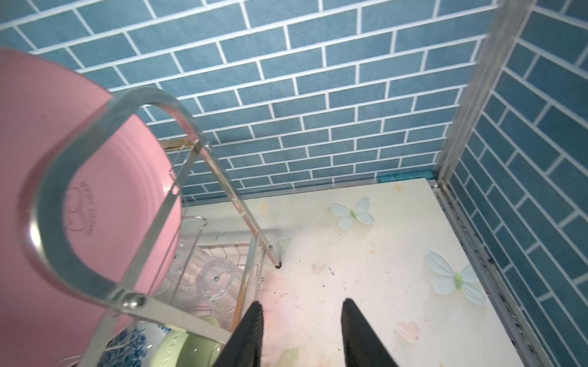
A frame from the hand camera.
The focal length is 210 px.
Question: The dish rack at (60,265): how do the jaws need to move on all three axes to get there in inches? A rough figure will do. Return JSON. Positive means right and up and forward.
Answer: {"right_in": -5, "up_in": 0, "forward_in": 1}

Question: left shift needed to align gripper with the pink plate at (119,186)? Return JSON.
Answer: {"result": true}

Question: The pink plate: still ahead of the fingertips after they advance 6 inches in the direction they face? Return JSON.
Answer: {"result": false}

